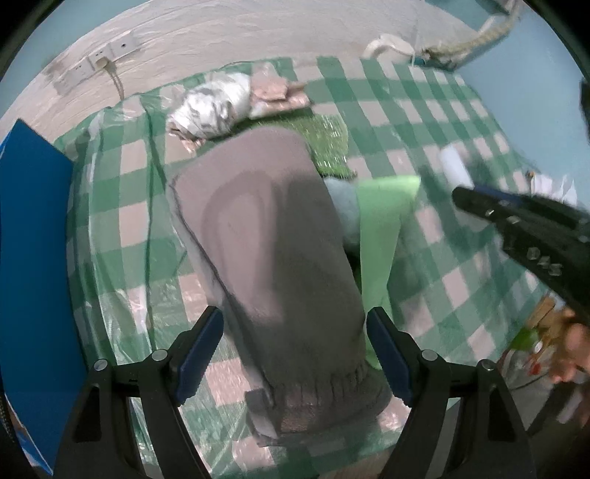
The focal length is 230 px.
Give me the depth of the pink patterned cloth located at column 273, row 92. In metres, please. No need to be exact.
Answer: 0.15 metres.
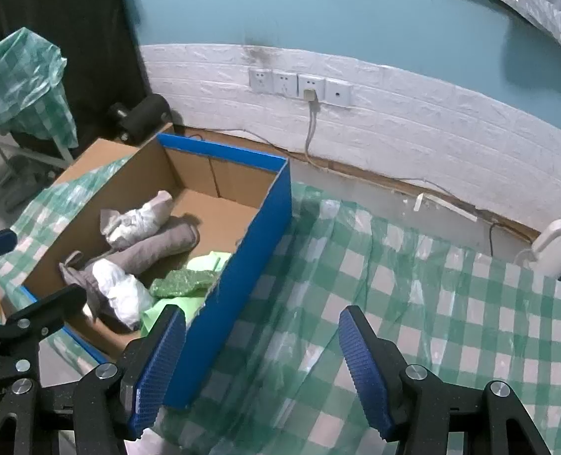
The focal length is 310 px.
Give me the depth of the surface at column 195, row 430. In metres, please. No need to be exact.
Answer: 0.26 metres.
